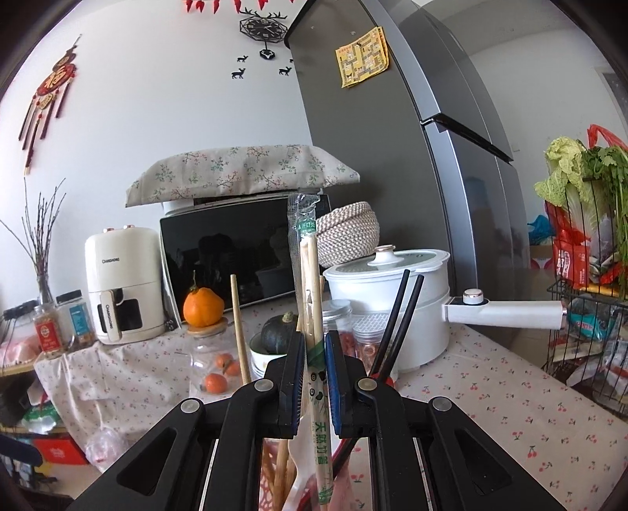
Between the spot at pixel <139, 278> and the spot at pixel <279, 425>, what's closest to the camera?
the spot at pixel <279, 425>
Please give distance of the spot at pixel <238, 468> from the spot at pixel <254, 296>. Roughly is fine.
54 centimetres
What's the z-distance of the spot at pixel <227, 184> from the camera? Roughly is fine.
50 centimetres
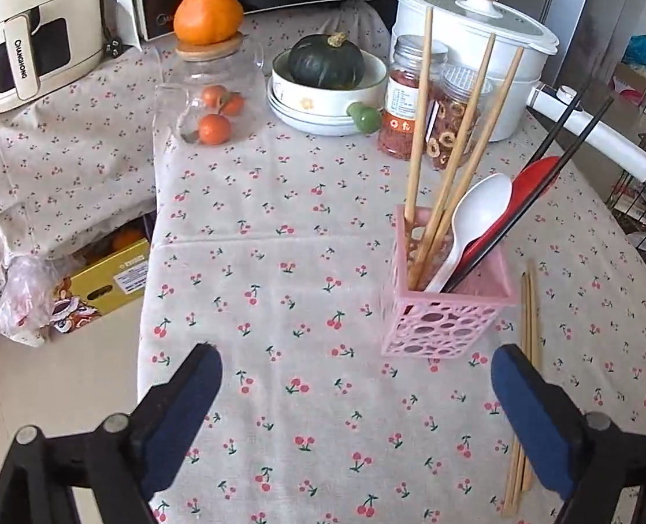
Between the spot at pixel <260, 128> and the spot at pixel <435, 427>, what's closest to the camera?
the spot at pixel <435, 427>
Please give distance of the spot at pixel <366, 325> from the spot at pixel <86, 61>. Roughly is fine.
53 centimetres
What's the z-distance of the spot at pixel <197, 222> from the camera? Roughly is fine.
34 centimetres
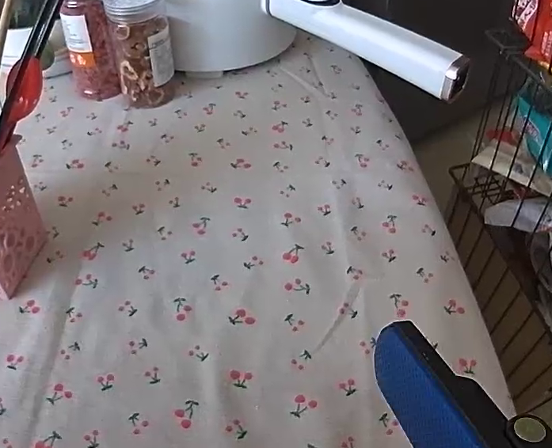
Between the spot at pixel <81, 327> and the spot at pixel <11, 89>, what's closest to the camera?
the spot at pixel <11, 89>
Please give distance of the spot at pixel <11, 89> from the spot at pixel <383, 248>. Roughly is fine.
28 centimetres
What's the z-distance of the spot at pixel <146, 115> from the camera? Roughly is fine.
46 centimetres
